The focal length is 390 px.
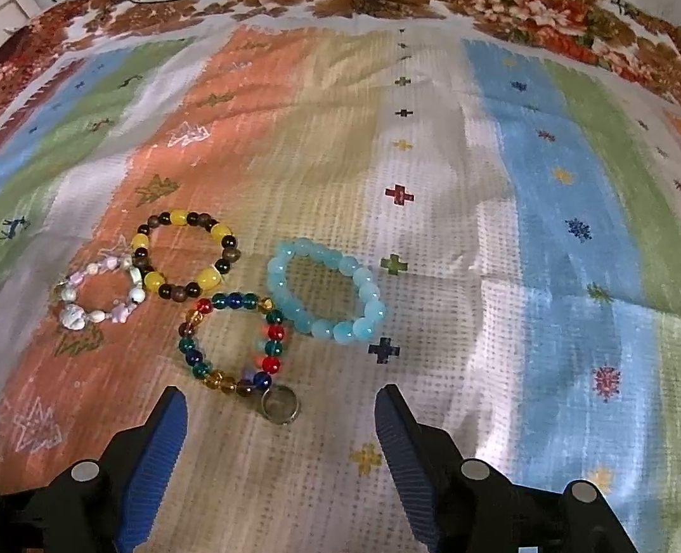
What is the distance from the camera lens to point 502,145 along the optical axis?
0.990 feet

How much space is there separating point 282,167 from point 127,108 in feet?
0.784

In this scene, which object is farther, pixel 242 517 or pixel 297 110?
pixel 297 110

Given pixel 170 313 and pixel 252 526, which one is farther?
pixel 170 313

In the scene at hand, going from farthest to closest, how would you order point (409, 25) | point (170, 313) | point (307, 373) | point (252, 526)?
point (409, 25) > point (170, 313) > point (307, 373) > point (252, 526)

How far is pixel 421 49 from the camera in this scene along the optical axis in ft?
1.374

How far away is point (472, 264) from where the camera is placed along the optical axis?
0.761 ft

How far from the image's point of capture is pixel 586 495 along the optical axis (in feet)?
0.212

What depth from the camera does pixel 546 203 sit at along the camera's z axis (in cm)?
26.4

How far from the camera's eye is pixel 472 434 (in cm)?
17.6

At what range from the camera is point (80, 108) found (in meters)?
0.388

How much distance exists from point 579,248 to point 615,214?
7.2 centimetres

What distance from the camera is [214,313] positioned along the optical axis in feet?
0.722

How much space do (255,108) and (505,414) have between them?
33.0 centimetres

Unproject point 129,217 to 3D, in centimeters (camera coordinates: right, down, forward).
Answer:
(-16.3, -4.9, 27.0)

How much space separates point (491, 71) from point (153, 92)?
398 mm

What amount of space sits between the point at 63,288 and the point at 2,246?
11.4 centimetres

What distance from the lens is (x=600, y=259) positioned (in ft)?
0.779

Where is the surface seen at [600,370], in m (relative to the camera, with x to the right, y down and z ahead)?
(0.160, 0.052, 0.193)

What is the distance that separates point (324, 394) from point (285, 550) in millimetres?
81

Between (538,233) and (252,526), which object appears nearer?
(252,526)

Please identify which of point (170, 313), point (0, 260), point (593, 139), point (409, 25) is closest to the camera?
point (170, 313)

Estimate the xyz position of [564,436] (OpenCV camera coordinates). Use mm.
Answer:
(125, 83, 174)
